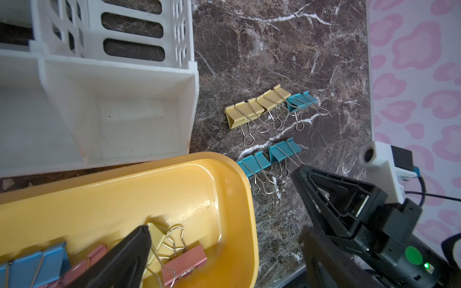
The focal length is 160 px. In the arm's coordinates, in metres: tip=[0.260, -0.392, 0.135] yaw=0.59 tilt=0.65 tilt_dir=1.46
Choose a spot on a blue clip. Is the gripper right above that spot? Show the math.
Blue clip: pixel (301, 97)
Going straight down, the gripper lands at: (184, 188)
Gap right in the picture ≈ 0.191 m
Gap up in the picture ≈ 0.123 m
Picture right, in the arm's axes = (cos(yaw), sin(yaw)) = (cos(0.59), sin(0.59)) = (0.831, 0.556)
Picture up, in the arm's axes = (-sin(yaw), cos(yaw)) = (-0.556, 0.831)
Move = gap right × picture right + gap up × picture up = 0.191 × (0.831, 0.556) + 0.123 × (-0.556, 0.831) = (0.090, 0.208) m
Target = tip + move = (0.260, -0.392) + (0.090, 0.208) = (0.350, -0.184) m
Length of the move = √(0.090² + 0.208²) = 0.227 m
Lined up (within 0.02 m)? 0.227 ≥ 0.02, so no
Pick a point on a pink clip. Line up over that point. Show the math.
Pink clip: pixel (192, 258)
Going straight down, the gripper lands at: (184, 188)
Gap right in the picture ≈ 0.008 m
Gap up in the picture ≈ -0.076 m
Picture right, in the arm's axes = (cos(yaw), sin(yaw)) = (cos(0.59), sin(0.59)) = (0.831, 0.556)
Picture up, in the arm's axes = (-sin(yaw), cos(yaw)) = (-0.556, 0.831)
Move = gap right × picture right + gap up × picture up = 0.008 × (0.831, 0.556) + (-0.076) × (-0.556, 0.831) = (0.049, -0.059) m
Target = tip + move = (0.260, -0.392) + (0.049, -0.059) = (0.309, -0.451) m
Length of the move = √(0.049² + (-0.059)²) = 0.077 m
Already lined up (within 0.02 m)? 0.077 ≥ 0.02, so no
